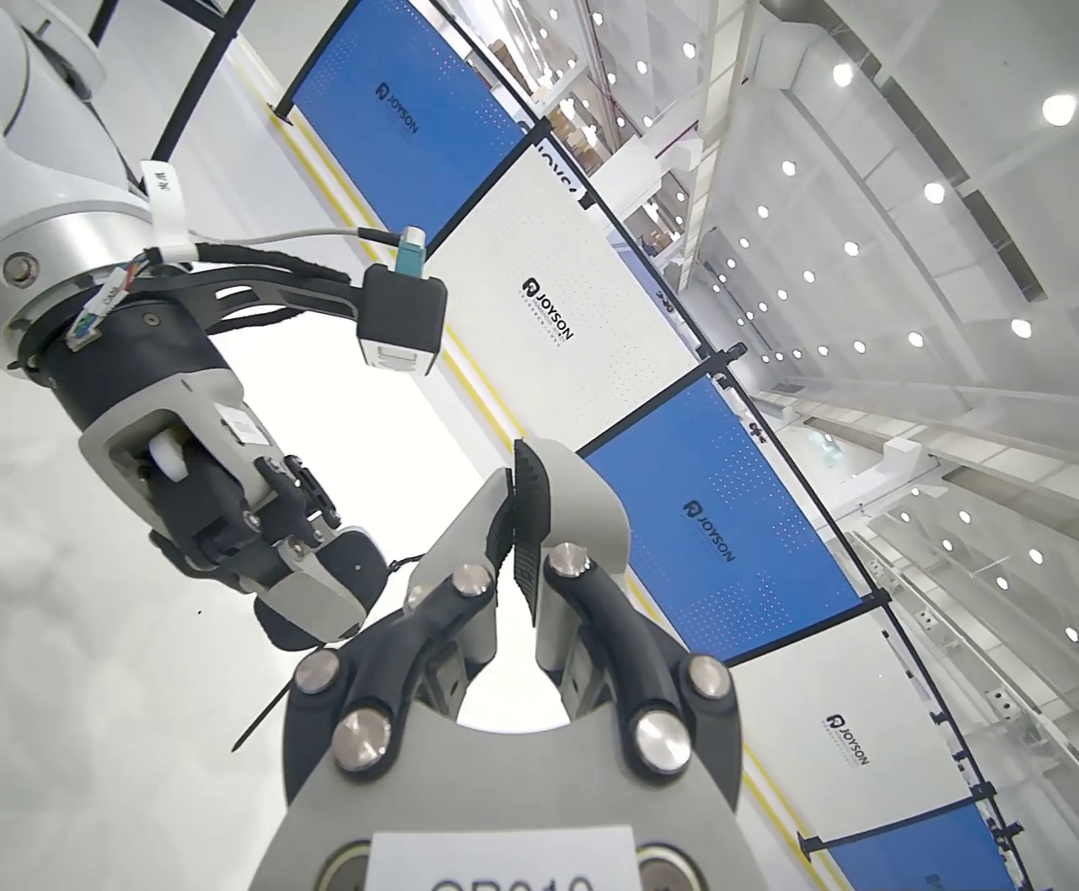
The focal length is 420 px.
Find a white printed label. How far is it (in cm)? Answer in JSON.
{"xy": [597, 858], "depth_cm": 4.7}
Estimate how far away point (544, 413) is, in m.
1.815
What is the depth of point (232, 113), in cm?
153.1
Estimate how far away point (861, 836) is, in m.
2.153
